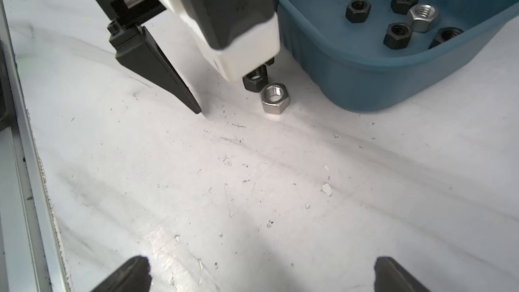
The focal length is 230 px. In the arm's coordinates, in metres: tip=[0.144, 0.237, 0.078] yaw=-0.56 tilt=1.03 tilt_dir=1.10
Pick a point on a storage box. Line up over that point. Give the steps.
Storage box: at (406, 73)
Spot straight below the gripper: (277, 279)
Offset right in the image: about 0.089 m
Offset up in the image: about 0.102 m
Image right, in the arm's axes = (cos(yaw), sin(yaw)) = (cos(-0.56), sin(-0.56)) = (0.847, -0.531)
Image up, in the arm's axes = (-sin(yaw), cos(yaw)) = (0.531, 0.847)
Move = offset right * image right + offset up * image up = 0.089 * (0.847, -0.531) + 0.102 * (0.531, 0.847) = (0.130, 0.039) m
New position = tip + move = (0.144, 0.237) + (0.130, 0.039) = (0.274, 0.276) m
Length of the move = sqrt(0.130^2 + 0.039^2) = 0.136 m
Already lined up (within 0.02 m)? 0.136 >= 0.02, so no
